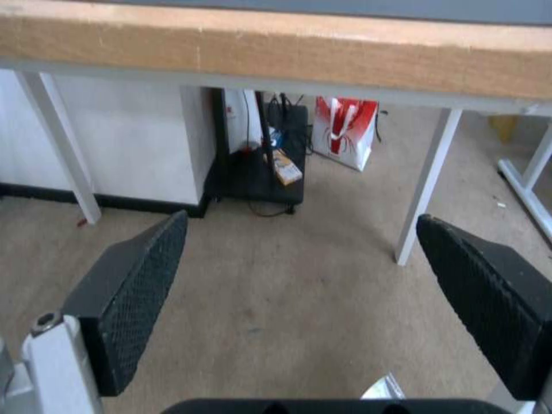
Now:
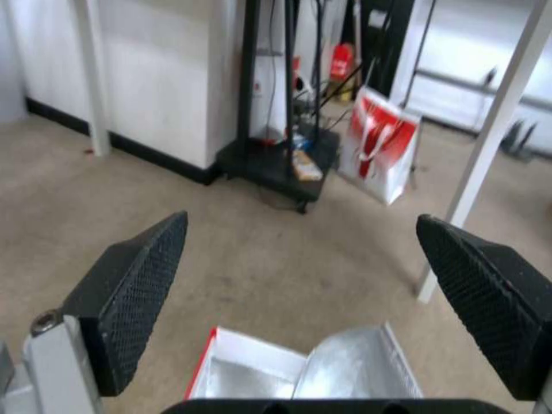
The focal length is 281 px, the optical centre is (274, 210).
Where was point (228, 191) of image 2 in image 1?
[222, 215]
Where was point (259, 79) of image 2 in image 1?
[230, 103]
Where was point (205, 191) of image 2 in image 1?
[202, 224]
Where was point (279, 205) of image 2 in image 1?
[269, 212]
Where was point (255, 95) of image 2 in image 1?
[228, 117]
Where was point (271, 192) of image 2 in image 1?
[260, 201]
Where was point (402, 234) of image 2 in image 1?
[377, 200]
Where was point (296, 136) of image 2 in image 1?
[270, 131]
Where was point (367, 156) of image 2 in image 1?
[337, 135]
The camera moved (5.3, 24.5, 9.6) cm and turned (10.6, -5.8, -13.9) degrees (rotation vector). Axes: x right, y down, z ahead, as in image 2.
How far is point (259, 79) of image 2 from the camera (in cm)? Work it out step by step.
Match in image 1: (230, 103)
Lens distortion: small, but non-square pixels can throw off triangulation
Estimated depth: about 106.2 cm
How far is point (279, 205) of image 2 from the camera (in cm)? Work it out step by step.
Match in image 1: (269, 212)
Lens distortion: small
With the camera's turn undone = (269, 212) rotated by (-10.6, 5.8, 13.9) degrees = (291, 266)
Disparity in y = 266 - 205 = 61 px
Pixels from centre = 266 - 210 = 56 px
Depth = (focal length * move down - pixels from centre * move ahead) / disparity = (281 * 24.5 - 56 * 9.6) / 61 = (6884.5 - 537.6) / 61 = 6346.9 / 61 = 104.0 cm
